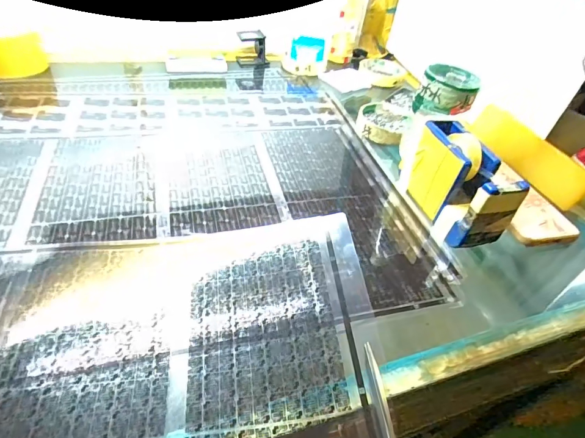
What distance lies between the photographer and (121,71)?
65.6 centimetres

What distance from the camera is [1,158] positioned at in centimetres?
38.9

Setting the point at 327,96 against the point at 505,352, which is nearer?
the point at 505,352

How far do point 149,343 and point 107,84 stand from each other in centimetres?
45.0

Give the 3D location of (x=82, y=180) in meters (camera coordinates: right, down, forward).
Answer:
(-0.215, -0.040, 0.378)

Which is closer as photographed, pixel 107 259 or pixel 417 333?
pixel 107 259

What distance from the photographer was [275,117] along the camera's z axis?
529 mm

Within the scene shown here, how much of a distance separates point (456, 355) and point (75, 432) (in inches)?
10.63

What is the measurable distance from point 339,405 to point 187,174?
0.280 meters

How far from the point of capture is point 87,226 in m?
0.335

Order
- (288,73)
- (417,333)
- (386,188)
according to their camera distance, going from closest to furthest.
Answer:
(386,188) → (417,333) → (288,73)

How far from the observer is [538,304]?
58.7 centimetres

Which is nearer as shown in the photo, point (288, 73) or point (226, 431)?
point (226, 431)

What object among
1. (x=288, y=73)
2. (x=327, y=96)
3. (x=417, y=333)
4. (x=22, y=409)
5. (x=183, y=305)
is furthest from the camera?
(x=288, y=73)

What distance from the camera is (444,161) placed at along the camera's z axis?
369mm

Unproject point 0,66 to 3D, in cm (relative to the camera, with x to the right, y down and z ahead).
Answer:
(-42.2, -22.1, 53.2)

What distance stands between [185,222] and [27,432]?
0.191m

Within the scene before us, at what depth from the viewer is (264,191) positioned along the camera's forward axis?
15.81 inches

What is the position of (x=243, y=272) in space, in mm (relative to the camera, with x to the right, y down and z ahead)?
(-39, 44, 299)

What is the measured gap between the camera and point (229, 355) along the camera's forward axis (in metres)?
0.260

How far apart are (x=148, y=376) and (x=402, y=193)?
1.059 ft

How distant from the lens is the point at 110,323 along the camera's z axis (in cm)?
26.4

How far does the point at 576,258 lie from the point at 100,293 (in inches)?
27.17
